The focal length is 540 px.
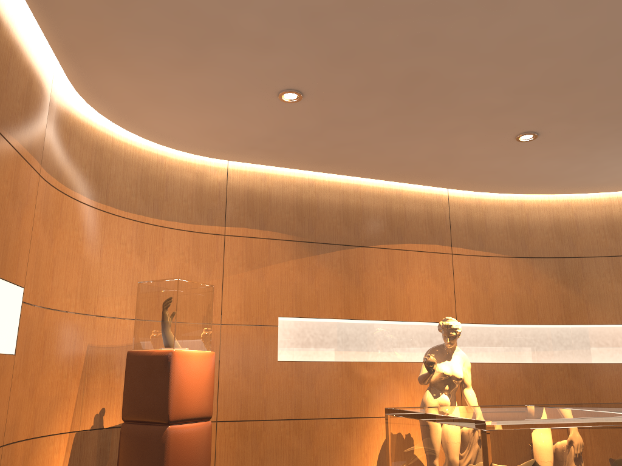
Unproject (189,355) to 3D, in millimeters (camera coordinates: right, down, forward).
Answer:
(-854, 863, 3779)

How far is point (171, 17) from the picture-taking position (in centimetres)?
307

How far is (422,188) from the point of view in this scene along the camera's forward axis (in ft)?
19.5

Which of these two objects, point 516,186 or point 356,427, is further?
point 516,186

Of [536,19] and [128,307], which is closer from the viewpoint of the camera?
[536,19]

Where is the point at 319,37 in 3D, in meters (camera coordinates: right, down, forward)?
(0.05, -1.18, 3.25)

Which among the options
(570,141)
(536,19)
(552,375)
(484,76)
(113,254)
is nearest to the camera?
(536,19)

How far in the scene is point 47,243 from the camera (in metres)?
3.66

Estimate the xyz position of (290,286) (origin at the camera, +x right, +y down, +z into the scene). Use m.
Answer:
(-0.20, 0.52, 5.17)

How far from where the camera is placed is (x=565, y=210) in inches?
243

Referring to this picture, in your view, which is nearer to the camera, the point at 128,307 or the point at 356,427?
the point at 128,307

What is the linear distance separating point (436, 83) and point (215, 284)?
8.51ft

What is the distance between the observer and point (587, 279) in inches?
234

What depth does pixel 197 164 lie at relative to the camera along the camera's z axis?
512 cm

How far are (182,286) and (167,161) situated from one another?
155 centimetres

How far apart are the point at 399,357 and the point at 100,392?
9.18ft

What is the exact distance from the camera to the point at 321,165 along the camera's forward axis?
5.27 meters

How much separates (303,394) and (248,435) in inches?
23.8

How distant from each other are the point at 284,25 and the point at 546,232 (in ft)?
14.0

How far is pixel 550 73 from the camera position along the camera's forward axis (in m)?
3.64

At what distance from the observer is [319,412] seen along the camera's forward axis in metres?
4.97

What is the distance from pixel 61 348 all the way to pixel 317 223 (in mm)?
2612

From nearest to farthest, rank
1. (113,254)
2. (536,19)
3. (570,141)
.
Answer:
1. (536,19)
2. (113,254)
3. (570,141)
